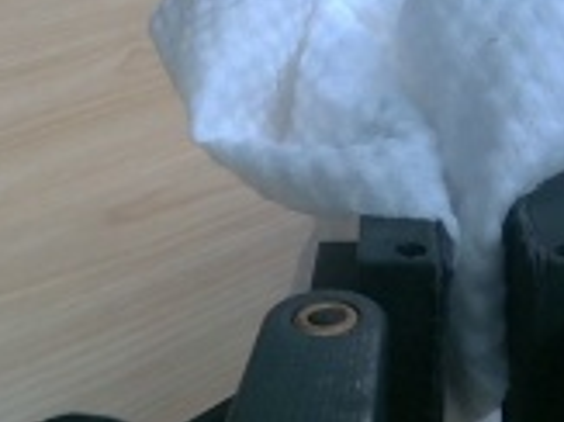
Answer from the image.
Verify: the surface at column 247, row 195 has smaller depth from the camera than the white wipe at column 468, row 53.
nope
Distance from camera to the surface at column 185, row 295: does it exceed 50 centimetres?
nope
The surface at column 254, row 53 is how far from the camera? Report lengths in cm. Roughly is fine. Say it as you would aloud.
ten centimetres
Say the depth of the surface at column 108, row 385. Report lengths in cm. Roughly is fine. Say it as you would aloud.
nineteen centimetres
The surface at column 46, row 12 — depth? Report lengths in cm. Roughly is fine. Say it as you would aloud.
twenty-eight centimetres
